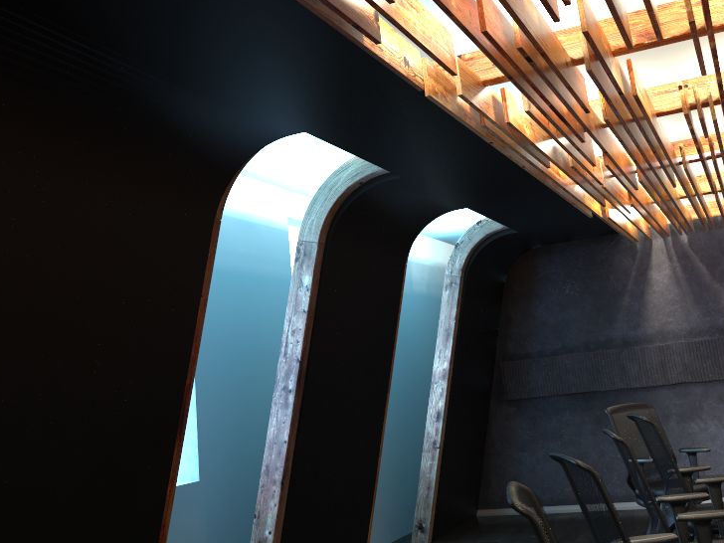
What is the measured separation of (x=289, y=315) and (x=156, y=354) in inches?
67.5

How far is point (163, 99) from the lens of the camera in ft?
13.7

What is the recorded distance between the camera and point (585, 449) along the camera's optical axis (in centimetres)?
1039

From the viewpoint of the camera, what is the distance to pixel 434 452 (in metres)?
9.41

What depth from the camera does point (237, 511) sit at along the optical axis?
23.6ft

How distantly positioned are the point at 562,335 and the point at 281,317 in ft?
12.9

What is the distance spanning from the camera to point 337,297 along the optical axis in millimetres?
6784

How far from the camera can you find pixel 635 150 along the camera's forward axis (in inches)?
238

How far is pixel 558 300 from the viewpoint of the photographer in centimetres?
1062

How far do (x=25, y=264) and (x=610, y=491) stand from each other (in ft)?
26.3

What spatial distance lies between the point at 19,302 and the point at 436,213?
4.36 m

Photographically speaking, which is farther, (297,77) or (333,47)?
(297,77)

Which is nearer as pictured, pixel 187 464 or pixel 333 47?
pixel 333 47

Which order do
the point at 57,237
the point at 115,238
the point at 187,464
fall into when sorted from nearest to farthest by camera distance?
the point at 57,237 < the point at 115,238 < the point at 187,464

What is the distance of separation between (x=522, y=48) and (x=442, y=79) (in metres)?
0.81

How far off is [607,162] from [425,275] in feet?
19.6

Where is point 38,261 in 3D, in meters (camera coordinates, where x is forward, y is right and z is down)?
(4.02, -1.46, -0.05)

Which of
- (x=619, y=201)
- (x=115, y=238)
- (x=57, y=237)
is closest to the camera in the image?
(x=57, y=237)

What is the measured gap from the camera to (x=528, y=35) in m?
3.51

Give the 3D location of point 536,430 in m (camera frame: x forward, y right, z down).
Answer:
(10.64, 2.07, 1.85)

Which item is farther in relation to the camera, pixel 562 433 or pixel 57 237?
pixel 562 433

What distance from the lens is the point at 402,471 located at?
33.6 ft

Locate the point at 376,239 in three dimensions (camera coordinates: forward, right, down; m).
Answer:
(7.23, 0.12, -0.27)
